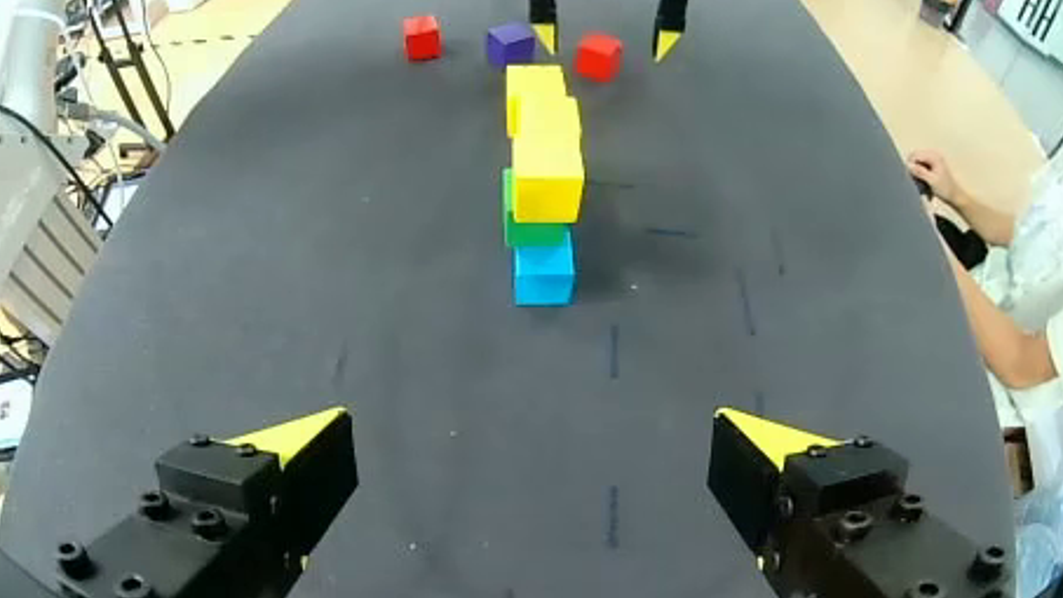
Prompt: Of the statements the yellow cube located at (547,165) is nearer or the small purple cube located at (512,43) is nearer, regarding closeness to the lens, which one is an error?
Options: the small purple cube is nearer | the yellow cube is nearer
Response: the small purple cube is nearer

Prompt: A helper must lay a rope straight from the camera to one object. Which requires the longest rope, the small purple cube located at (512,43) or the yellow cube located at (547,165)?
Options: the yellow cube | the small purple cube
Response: the small purple cube

